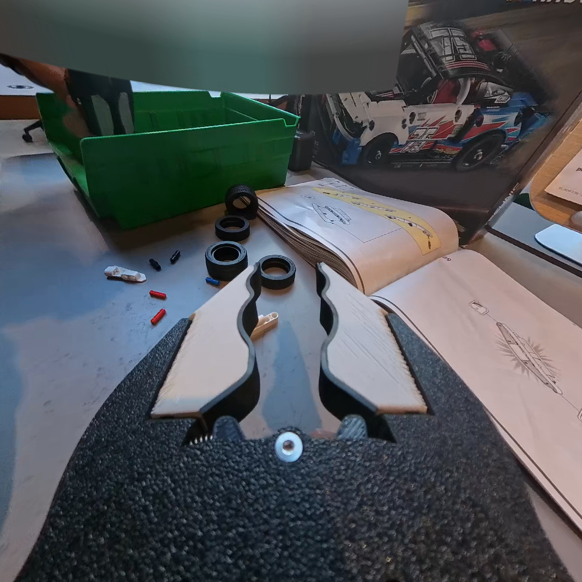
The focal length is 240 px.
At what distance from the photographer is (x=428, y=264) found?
11.23 inches

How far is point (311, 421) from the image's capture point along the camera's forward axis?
17.0 cm

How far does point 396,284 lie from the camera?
248 millimetres

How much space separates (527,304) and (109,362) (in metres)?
0.404

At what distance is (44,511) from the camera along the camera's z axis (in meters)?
0.128

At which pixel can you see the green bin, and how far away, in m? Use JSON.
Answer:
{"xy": [176, 170], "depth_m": 0.291}

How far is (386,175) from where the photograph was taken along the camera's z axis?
1.328 ft

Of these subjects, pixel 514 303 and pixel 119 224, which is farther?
pixel 119 224

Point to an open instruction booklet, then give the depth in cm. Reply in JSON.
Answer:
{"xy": [362, 226], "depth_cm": 28.6}

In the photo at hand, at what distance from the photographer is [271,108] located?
0.390m

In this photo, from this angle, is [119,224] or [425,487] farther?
[119,224]

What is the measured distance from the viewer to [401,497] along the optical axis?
0.045 meters

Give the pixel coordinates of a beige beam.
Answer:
(264,324)

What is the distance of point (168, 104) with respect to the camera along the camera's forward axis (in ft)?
1.344

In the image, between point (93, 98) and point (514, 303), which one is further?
point (93, 98)

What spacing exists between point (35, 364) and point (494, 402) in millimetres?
340

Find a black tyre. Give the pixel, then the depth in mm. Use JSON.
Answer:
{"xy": [277, 275], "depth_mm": 272}

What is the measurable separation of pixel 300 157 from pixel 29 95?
1.471ft

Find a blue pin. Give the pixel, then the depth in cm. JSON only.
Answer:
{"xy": [212, 281], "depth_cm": 24.9}

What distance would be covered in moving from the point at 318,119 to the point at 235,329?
1.742ft

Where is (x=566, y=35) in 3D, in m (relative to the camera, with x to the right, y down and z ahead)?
(0.243, -0.226, 0.215)

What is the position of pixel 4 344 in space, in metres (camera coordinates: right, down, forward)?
(-0.221, 0.041, 0.188)
